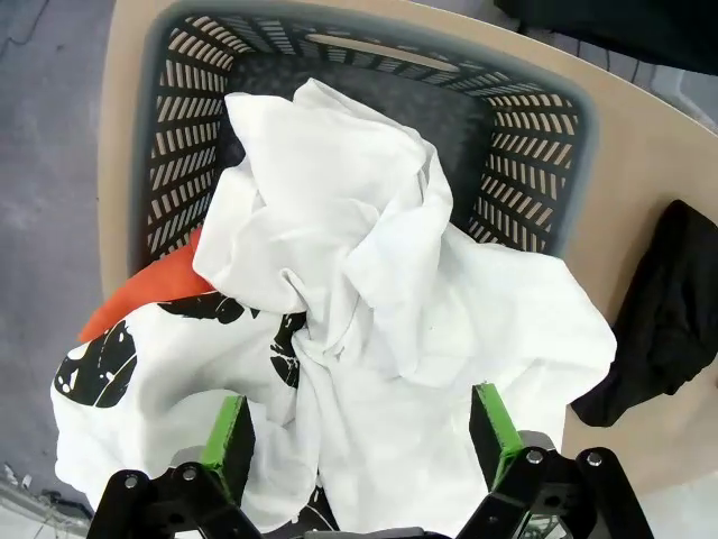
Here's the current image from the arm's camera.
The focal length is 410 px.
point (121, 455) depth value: 14.9 cm
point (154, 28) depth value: 14.4 cm
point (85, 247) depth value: 120.4 cm
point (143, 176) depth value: 17.3 cm
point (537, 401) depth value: 17.3 cm
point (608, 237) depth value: 33.4 cm
